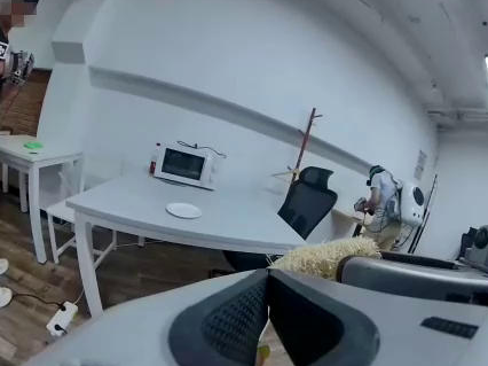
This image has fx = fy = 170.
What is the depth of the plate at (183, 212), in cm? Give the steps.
Actual size ~ 14.4 cm
Edge pixels: (166, 210), (201, 210)
Apparent size = 201 - 166 = 35 px
Depth = focal length * actual size / apparent size = 170 * 14.4 / 35 = 69.9 cm
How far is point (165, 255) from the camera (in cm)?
137.4
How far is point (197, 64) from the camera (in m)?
1.223
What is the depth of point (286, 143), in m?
1.768
